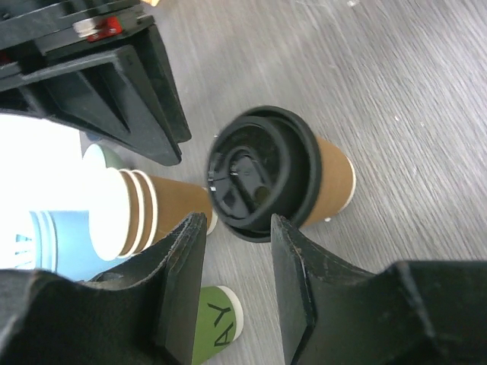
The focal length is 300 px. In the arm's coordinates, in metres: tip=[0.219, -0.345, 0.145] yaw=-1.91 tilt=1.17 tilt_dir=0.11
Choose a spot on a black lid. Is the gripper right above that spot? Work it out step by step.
Black lid: pixel (264, 165)
Where the gripper would land: (353, 217)
Error right in the picture ≈ -0.006 m
Error up in the picture ≈ 0.032 m
Picture right, in the arm's axes = (cos(yaw), sin(yaw)) = (cos(-1.91), sin(-1.91)) = (-0.333, -0.943)
Picture up, in the arm's axes = (-sin(yaw), cos(yaw)) = (0.943, -0.333)
Move = error right * picture right + error up * picture up = -0.006 * (-0.333, -0.943) + 0.032 * (0.943, -0.333) = (0.032, -0.005) m
Target = tip + move = (0.219, -0.345) + (0.032, -0.005) = (0.251, -0.350) m
Distance to move = sqrt(0.032^2 + (-0.005)^2) = 0.032 m
Lined up (within 0.02 m)? 0.032 >= 0.02, so no
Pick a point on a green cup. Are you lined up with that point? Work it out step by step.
Green cup: pixel (221, 312)
Where the gripper would land: (353, 217)
Error right in the picture ≈ -0.123 m
Error up in the picture ≈ -0.093 m
Picture right, in the arm's axes = (cos(yaw), sin(yaw)) = (cos(-1.91), sin(-1.91)) = (-0.333, -0.943)
Picture up, in the arm's axes = (-sin(yaw), cos(yaw)) = (0.943, -0.333)
Move = error right * picture right + error up * picture up = -0.123 * (-0.333, -0.943) + (-0.093) * (0.943, -0.333) = (-0.047, 0.147) m
Target = tip + move = (0.219, -0.345) + (-0.047, 0.147) = (0.172, -0.198) m
Distance to move = sqrt((-0.047)^2 + 0.147^2) = 0.154 m
Lined up (within 0.02 m)? 0.154 >= 0.02, so no
